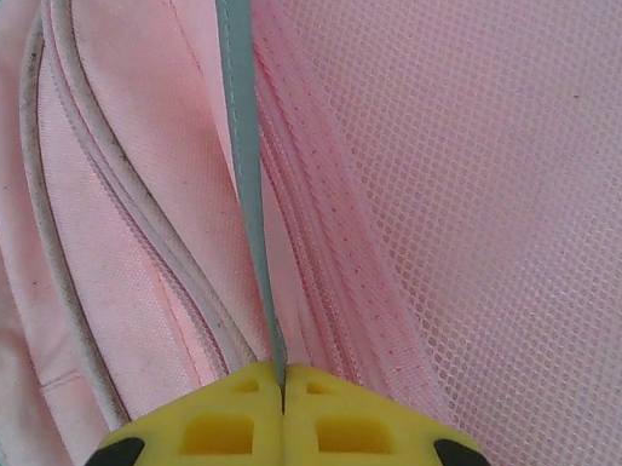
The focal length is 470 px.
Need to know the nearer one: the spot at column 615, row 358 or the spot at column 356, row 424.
the spot at column 356, row 424
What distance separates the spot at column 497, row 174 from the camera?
14.9 centimetres
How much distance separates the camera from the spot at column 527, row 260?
14.6 centimetres
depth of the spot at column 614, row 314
14.4 centimetres
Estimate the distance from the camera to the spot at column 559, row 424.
13.9 centimetres
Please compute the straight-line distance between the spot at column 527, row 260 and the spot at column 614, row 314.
2.9 centimetres
